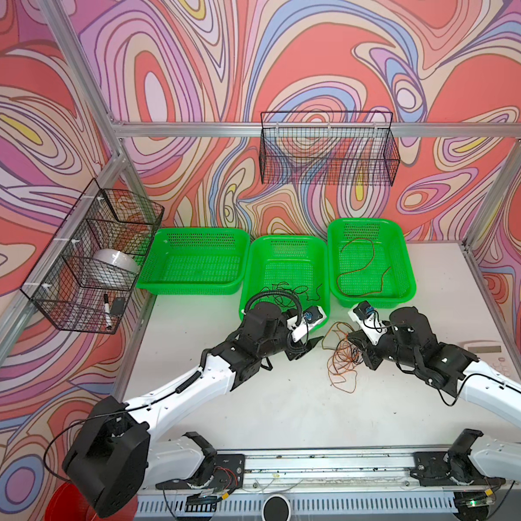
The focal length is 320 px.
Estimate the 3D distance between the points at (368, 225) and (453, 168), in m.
0.337
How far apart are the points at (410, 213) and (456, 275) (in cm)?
27.9
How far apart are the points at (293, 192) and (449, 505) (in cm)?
97.1
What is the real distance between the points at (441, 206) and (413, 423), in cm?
75.5
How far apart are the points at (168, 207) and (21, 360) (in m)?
0.661
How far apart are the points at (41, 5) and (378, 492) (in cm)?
130.7
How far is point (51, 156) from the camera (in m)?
0.711
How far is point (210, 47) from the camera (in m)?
0.794
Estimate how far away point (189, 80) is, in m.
0.845
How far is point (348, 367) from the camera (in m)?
0.900
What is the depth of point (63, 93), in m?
0.768
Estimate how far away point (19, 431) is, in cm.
61.6
